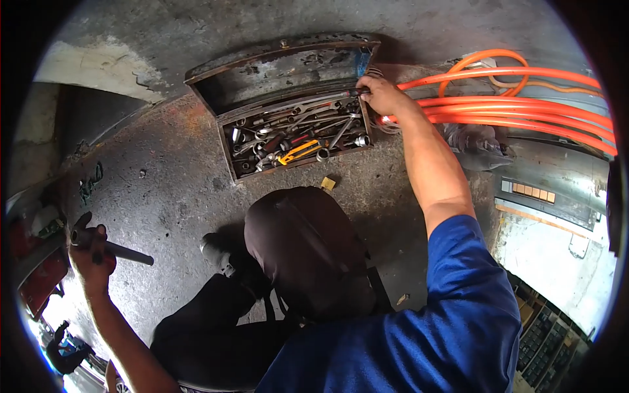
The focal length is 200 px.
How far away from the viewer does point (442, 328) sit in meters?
0.145

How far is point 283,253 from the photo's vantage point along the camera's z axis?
307mm

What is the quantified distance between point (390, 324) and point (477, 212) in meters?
0.968

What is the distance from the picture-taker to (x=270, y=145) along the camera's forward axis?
1.553ft

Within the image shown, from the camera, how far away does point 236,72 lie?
362mm

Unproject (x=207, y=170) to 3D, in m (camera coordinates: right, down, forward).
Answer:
(-0.325, -0.107, 0.541)

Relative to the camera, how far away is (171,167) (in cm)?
50.8

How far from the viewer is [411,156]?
0.326 metres

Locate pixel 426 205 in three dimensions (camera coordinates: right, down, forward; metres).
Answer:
(0.186, 0.000, 0.303)

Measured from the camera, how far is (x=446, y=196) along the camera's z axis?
0.888 feet

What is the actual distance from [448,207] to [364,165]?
385 millimetres

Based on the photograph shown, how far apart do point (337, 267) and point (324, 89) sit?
0.427m

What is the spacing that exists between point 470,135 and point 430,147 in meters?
0.422

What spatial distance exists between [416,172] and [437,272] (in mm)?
177

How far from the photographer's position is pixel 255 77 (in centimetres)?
39.4

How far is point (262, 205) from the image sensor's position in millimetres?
322

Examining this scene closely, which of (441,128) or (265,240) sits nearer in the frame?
(265,240)

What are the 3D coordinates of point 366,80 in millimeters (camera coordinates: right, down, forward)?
(112, -275, 372)

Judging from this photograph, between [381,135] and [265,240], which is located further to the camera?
[381,135]

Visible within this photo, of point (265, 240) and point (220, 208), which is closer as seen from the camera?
point (265, 240)

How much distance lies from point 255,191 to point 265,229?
1.016ft
